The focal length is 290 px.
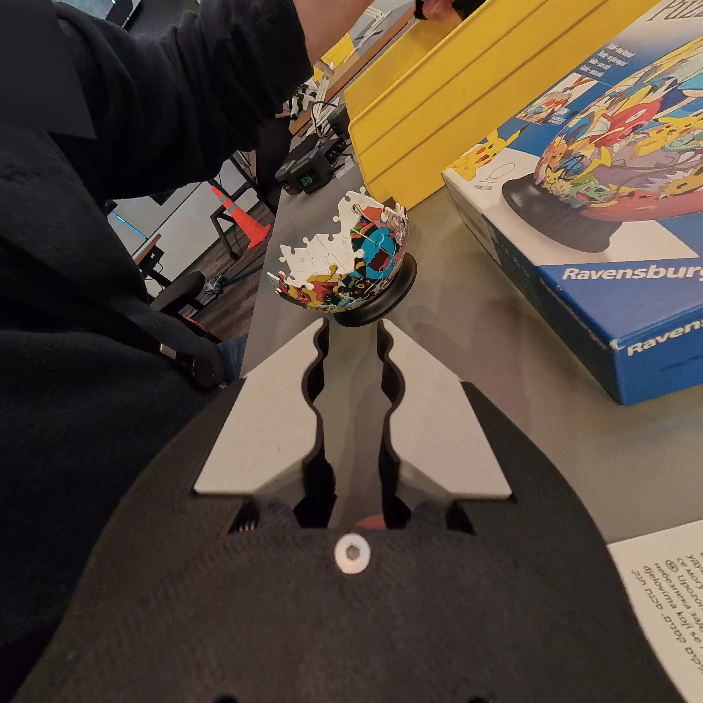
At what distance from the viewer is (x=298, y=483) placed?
0.230ft

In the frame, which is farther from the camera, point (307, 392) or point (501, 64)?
point (501, 64)

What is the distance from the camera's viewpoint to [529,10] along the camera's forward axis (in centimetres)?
21.3

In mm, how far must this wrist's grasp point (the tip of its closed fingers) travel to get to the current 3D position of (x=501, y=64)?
257

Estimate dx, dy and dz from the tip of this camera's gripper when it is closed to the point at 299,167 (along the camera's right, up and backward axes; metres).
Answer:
(-0.109, 0.372, -0.467)

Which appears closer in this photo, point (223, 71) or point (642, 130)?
point (642, 130)

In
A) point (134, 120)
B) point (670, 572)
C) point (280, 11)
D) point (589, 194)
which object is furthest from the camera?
point (134, 120)

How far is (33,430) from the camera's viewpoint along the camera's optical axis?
7.17 inches

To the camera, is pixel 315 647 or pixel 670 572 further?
pixel 670 572

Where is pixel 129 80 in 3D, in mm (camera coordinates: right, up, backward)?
(-252, 308, -334)

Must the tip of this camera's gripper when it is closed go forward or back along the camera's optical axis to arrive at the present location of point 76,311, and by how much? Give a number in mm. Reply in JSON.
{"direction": "forward", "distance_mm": 81}

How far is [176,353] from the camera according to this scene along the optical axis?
0.947 feet

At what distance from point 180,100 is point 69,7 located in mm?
110

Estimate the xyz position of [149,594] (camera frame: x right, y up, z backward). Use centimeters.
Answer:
(-3.1, -3.7, -4.5)

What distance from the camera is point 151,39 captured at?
0.367 m

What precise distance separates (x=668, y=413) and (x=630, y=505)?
39mm

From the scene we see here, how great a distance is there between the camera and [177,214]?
378.5cm

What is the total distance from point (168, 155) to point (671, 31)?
51.3 centimetres

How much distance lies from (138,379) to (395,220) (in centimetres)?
24.6

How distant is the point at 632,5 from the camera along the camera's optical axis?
0.713ft

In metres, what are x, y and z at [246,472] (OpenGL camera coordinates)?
(-0.024, -0.027, -0.067)

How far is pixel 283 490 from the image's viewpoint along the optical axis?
0.067 metres

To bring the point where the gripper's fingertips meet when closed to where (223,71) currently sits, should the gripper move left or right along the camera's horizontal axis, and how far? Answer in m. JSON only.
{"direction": "left", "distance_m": 0.160}

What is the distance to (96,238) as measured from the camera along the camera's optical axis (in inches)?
10.39

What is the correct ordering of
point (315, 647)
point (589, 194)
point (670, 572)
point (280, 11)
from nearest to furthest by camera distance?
point (315, 647) → point (670, 572) → point (589, 194) → point (280, 11)

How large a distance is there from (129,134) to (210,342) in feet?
0.912

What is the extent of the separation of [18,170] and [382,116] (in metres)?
0.290
